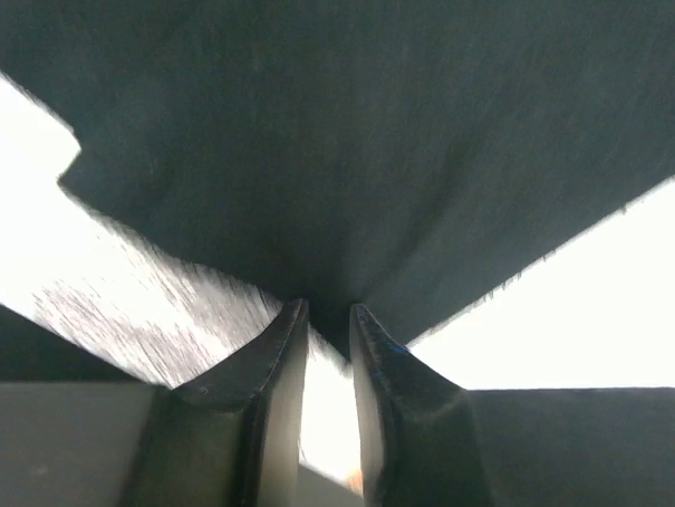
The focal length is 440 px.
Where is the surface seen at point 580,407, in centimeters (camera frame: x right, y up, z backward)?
(1.8, -1.2, -3.3)

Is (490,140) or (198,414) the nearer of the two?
(198,414)

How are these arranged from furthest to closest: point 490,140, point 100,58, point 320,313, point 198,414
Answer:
point 320,313
point 490,140
point 100,58
point 198,414

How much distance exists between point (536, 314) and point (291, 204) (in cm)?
10.5

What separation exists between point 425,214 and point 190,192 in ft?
0.23

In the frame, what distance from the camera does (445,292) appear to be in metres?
0.16

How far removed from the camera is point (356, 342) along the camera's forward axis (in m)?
0.13

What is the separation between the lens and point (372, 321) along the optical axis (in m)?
0.12

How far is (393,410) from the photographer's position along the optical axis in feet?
0.19

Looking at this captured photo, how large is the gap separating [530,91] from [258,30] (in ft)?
0.23

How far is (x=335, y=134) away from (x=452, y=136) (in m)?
0.03

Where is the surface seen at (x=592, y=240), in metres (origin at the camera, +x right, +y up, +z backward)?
(0.086, 0.004, -0.147)

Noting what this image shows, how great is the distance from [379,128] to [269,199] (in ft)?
0.12

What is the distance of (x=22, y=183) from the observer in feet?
0.39

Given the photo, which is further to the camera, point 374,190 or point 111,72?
point 374,190

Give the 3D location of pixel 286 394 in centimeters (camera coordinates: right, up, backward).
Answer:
(-1.2, -3.2, -9.9)

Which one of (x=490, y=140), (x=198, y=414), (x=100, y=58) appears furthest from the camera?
(x=490, y=140)

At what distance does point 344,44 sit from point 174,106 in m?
0.04

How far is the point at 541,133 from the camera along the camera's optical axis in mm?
123

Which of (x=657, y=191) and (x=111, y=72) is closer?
(x=111, y=72)

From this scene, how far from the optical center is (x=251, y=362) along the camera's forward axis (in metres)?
0.09

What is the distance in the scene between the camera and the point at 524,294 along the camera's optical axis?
160 mm

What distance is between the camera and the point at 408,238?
0.14 m
